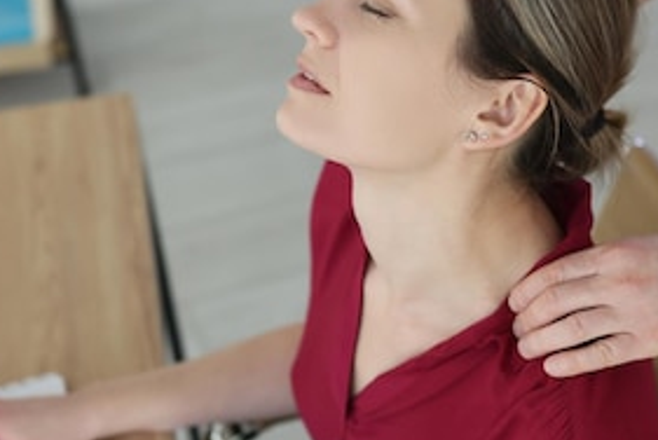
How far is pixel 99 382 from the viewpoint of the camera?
148 centimetres

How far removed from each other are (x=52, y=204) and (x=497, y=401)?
2.37 ft

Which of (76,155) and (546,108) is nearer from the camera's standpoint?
(546,108)

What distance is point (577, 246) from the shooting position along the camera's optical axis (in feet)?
4.08

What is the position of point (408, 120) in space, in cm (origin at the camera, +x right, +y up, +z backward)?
(6, 8, -116)

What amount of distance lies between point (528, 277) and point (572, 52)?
19cm

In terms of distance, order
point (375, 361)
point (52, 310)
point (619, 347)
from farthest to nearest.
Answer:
point (52, 310) → point (375, 361) → point (619, 347)

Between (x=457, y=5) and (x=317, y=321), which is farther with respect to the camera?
(x=317, y=321)

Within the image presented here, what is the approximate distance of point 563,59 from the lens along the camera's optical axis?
1130mm

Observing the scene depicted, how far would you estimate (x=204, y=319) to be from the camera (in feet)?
9.04

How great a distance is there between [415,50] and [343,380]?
36 cm

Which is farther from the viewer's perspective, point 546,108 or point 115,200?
point 115,200

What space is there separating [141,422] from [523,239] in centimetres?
45

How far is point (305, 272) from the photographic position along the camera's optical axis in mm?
2847

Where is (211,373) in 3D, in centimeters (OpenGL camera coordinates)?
(-12, -16, -153)

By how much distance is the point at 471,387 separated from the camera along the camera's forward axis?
3.99ft

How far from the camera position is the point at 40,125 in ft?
5.96

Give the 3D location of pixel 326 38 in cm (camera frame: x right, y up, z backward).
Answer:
(0, 15, -116)

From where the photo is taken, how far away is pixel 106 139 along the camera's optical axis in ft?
5.88

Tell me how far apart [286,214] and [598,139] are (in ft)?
5.83

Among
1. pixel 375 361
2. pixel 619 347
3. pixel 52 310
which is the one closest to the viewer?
pixel 619 347

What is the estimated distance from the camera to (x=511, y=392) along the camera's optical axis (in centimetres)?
119

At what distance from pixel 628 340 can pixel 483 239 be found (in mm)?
189
